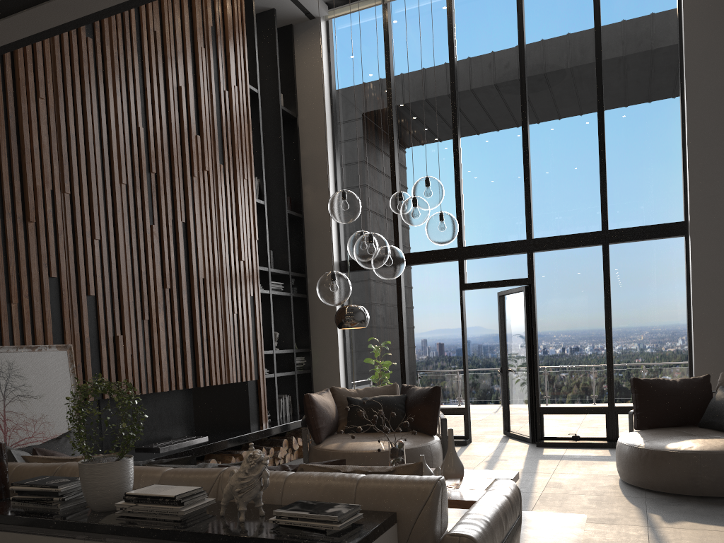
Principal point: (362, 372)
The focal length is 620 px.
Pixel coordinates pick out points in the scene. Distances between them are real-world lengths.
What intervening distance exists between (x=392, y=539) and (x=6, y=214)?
3.69 meters

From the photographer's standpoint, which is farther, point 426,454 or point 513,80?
point 513,80

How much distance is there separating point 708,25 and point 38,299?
23.1ft

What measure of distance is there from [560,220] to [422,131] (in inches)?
85.3

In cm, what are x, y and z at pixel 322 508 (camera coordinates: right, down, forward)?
(-14, 48, 219)

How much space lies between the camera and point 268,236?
768cm

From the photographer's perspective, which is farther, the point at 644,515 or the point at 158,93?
the point at 158,93

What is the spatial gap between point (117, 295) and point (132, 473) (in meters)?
2.99

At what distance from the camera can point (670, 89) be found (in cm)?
691

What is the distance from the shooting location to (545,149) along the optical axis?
748 cm

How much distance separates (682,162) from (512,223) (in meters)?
1.93

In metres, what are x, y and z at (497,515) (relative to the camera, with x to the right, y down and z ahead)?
(0.57, 0.60, 2.59)

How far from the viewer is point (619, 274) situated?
724 cm

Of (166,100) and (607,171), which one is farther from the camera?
(607,171)

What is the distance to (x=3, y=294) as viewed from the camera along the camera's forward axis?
4247mm

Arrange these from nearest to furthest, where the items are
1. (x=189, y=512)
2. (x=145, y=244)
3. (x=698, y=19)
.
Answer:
(x=189, y=512), (x=145, y=244), (x=698, y=19)

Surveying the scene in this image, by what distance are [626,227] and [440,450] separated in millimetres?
3526

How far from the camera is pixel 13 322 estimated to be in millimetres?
4320

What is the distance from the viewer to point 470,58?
25.5ft

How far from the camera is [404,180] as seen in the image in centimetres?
821

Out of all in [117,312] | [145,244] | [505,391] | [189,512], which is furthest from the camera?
[505,391]

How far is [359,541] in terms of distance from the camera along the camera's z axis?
1988 millimetres

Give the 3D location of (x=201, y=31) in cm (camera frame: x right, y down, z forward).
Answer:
(-165, -349, 633)
